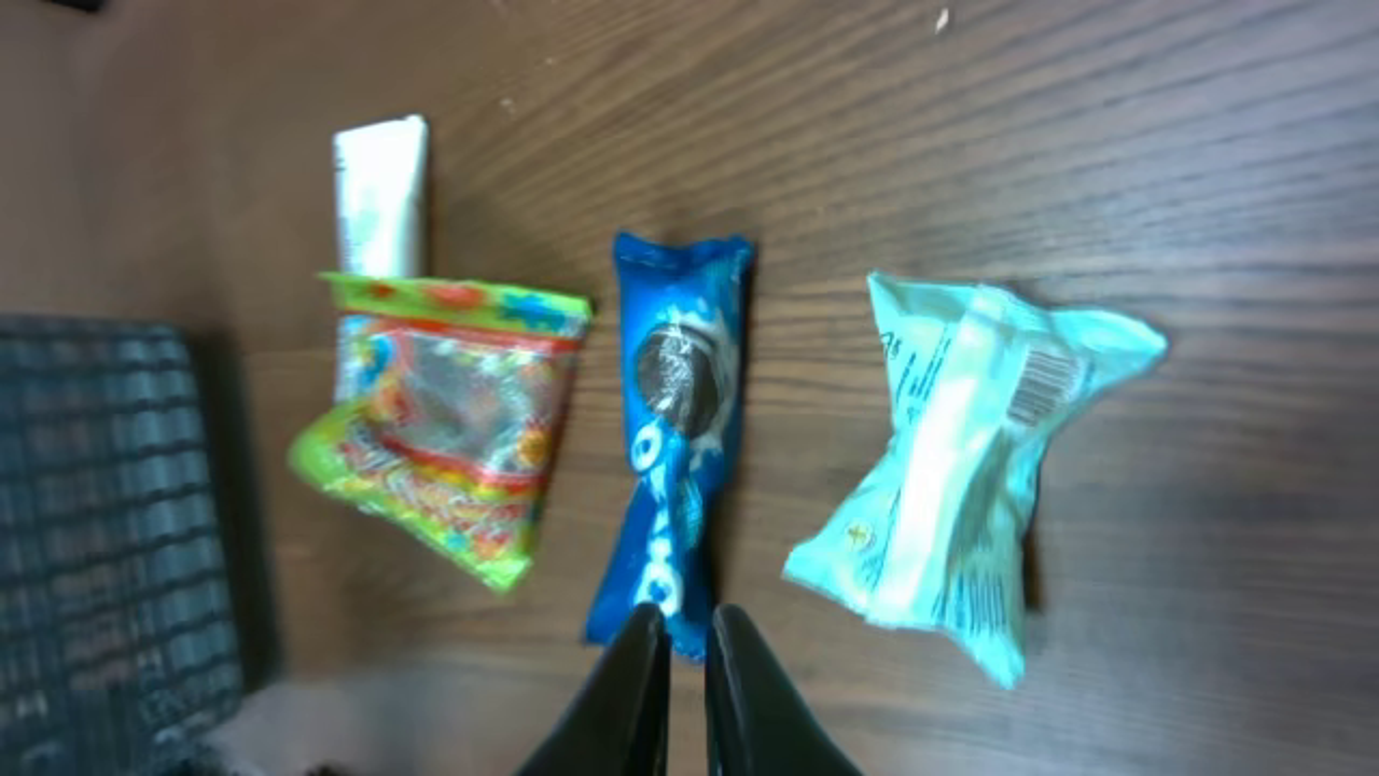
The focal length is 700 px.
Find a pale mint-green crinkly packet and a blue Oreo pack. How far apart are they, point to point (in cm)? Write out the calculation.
Pale mint-green crinkly packet: pixel (998, 363), depth: about 20.3 cm
Blue Oreo pack: pixel (677, 281), depth: about 27.8 cm
Difference across the image: about 10.0 cm
Depth difference = 27.8 - 20.3 = 7.5 cm
Straight-line distance = sqrt(difference across the image^2 + depth difference^2) = sqrt(10.0^2 + 7.5^2) = 12.5 cm
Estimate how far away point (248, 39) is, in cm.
54.3
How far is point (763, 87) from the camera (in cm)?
28.1
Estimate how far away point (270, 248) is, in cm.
56.1
